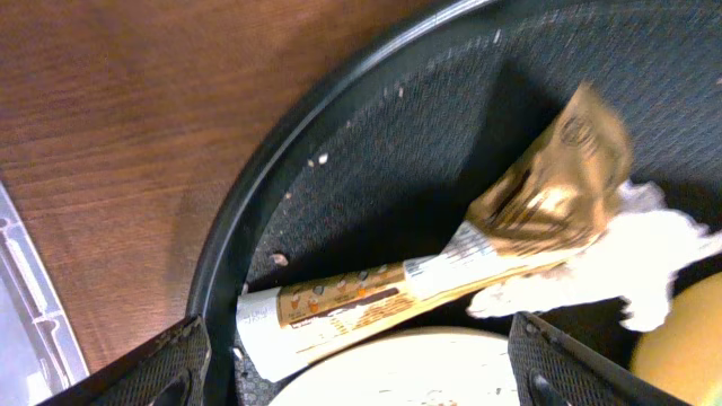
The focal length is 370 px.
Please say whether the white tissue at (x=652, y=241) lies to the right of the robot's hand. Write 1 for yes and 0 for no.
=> 1
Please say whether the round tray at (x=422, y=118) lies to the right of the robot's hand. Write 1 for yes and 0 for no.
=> 1
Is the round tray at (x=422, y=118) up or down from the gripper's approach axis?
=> To aim directly at the round tray at (x=422, y=118), the end effector must shift, in its own frame, up.
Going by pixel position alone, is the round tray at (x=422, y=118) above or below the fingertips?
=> The round tray at (x=422, y=118) appears above the fingertips in the photo.
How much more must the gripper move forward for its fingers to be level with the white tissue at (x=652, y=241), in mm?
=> For the fingertips to be even with the white tissue at (x=652, y=241), the arm must advance 39 millimeters.
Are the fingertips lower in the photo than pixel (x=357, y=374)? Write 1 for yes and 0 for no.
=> 0.
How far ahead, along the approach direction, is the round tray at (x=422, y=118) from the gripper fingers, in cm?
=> For the fingertips to be even with the round tray at (x=422, y=118), the arm must advance 7.6 centimeters.
